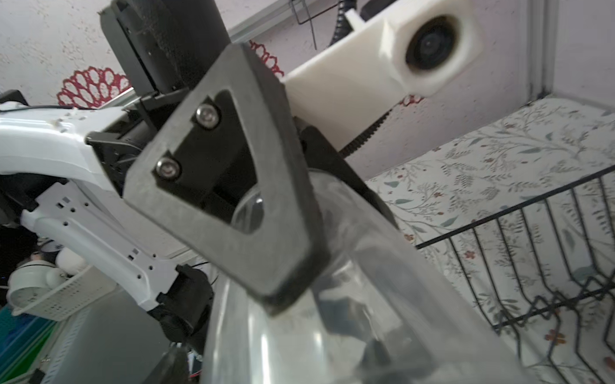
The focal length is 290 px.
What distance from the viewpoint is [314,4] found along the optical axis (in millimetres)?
536

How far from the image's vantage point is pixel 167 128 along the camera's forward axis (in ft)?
0.316

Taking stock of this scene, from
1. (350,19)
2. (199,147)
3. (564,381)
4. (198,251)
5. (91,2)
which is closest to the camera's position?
(198,251)

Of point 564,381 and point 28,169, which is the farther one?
point 564,381

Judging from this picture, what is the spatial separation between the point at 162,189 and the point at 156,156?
0.048 ft

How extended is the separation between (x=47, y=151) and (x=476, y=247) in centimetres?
53.6

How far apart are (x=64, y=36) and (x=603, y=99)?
39.18 inches

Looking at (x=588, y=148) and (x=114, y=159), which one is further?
(x=588, y=148)

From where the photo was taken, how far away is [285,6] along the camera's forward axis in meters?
0.526

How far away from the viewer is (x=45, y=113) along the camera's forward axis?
0.844ft

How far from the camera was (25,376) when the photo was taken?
560 millimetres

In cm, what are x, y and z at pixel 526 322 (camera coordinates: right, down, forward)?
(24.4, 13.9, 35.5)

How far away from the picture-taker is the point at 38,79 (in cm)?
51.3

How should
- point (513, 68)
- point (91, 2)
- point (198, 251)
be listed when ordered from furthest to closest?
point (513, 68) > point (91, 2) > point (198, 251)

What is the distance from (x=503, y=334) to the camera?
1.160ft

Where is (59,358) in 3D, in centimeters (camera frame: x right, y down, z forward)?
(-57.2, 35.9, 59.9)

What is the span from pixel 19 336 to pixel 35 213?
1151 millimetres

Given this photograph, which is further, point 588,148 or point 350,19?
point 588,148

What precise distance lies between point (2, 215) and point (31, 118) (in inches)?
4.89

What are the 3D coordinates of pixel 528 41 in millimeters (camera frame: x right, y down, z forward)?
(447, -289, 659)

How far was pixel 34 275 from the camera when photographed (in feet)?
2.061

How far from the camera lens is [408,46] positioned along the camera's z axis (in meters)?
0.124

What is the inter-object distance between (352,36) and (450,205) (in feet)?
1.541
